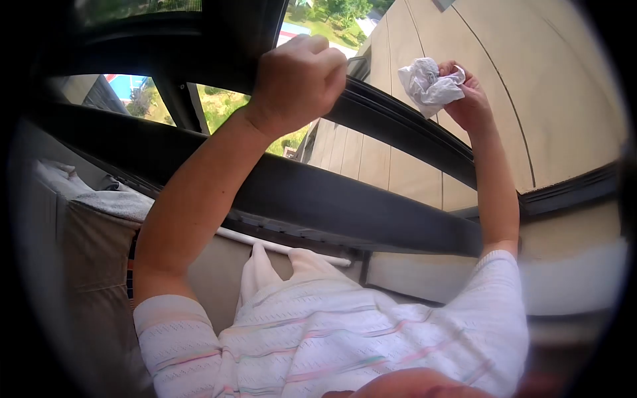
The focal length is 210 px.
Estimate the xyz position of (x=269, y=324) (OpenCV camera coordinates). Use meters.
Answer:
(-0.067, 0.167, 0.214)

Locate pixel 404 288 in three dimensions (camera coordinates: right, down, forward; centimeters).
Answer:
(40.8, 47.9, 87.8)

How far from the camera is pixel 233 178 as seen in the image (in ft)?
0.581

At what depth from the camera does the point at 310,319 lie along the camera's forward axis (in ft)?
0.722

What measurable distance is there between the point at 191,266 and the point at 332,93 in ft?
3.771

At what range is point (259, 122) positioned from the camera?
17.0 cm

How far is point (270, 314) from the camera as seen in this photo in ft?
0.759

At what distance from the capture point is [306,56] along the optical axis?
14.1 cm

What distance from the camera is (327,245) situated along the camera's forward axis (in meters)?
1.243

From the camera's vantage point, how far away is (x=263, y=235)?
3.592ft

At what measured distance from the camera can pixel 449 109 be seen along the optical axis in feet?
0.805

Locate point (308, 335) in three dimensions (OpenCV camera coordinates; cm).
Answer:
(-1.4, 15.0, 17.6)

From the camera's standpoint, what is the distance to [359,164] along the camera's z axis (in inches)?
86.54
